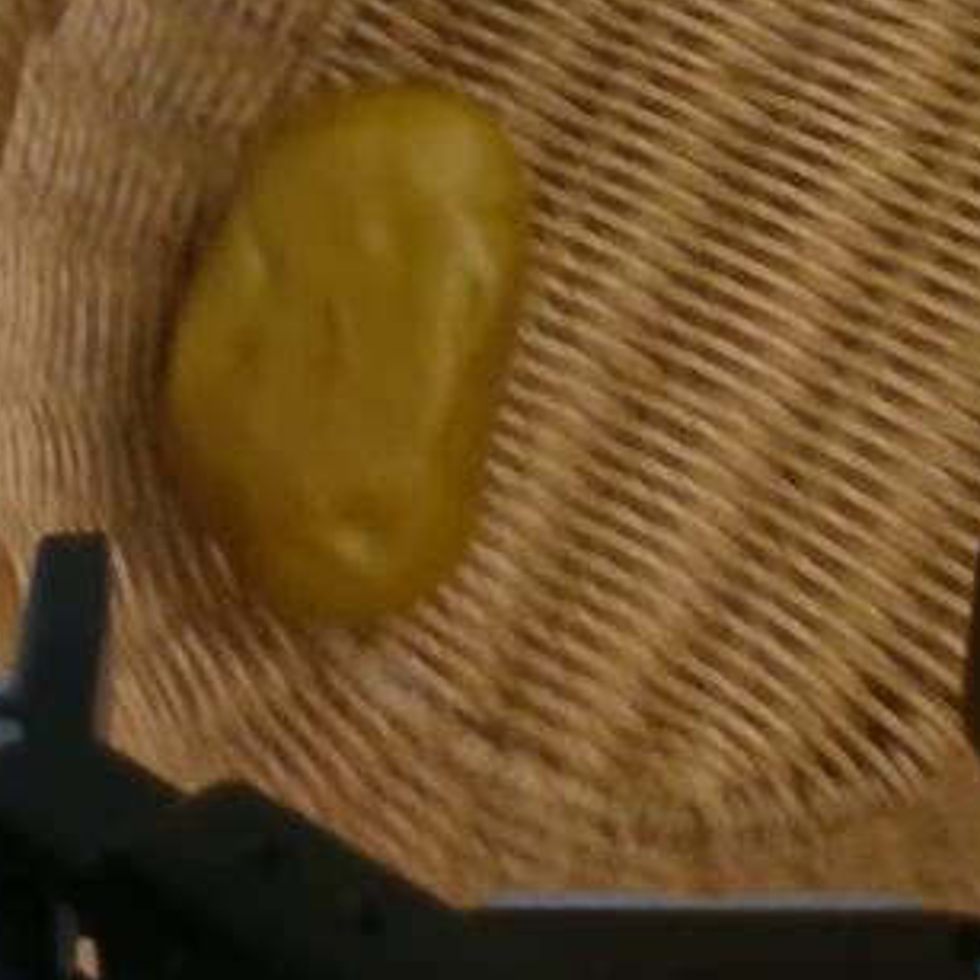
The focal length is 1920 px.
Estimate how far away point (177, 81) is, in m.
0.375
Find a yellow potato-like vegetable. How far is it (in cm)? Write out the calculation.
Location: (349, 352)
Opposite edges: (291, 619), (387, 88)
Size in pixels = sqrt((387 - 291)^2 + (619 - 88)^2) = 540 px
Actual size ≈ 9.3 cm
Depth = focal length * actual size / size in pixels = 1920 * 9.3 / 540 = 33.1 cm
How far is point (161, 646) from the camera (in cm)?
35.6
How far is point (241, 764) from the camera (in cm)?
35.1
